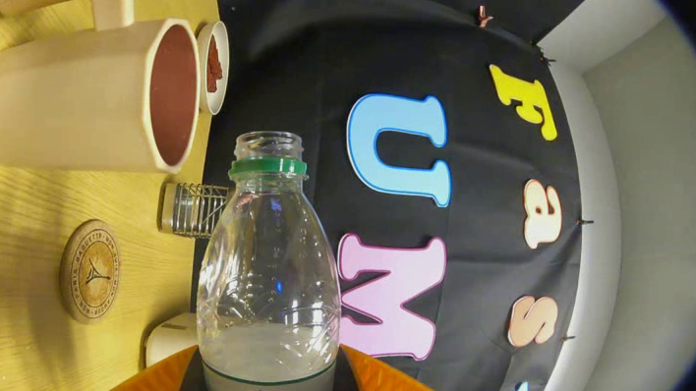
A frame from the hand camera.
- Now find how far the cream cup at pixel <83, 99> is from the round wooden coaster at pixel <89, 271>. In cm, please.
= 19.3
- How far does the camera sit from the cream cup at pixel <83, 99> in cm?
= 7.7
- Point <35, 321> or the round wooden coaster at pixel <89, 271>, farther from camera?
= round wooden coaster at pixel <89, 271>
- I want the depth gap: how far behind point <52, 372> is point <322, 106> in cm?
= 69.9
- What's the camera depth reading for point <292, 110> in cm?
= 79.0
